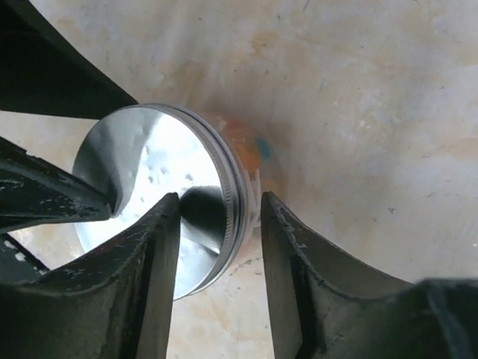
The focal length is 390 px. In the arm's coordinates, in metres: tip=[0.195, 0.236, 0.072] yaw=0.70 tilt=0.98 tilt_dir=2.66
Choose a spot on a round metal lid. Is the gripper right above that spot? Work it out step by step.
Round metal lid: pixel (150, 152)
Going straight down, the gripper lands at: (220, 200)
Gap right in the image ≈ -0.030 m
Gap up in the image ≈ 0.017 m
Image right, in the arm's axes = (cos(yaw), sin(yaw)) = (cos(0.70), sin(0.70)) = (0.765, 0.644)
Image up, in the arm's axes = (-sin(yaw), cos(yaw)) = (-0.644, 0.765)
Move = gap right × image right + gap up × image up = -0.030 × (0.765, 0.644) + 0.017 × (-0.644, 0.765) = (-0.034, -0.006) m
Target = tip + move = (0.195, 0.236) + (-0.034, -0.006) = (0.161, 0.230) m
Distance to move = √((-0.034)² + (-0.006)²) = 0.035 m
Lined up (within 0.02 m)? 0.035 ≥ 0.02, so no
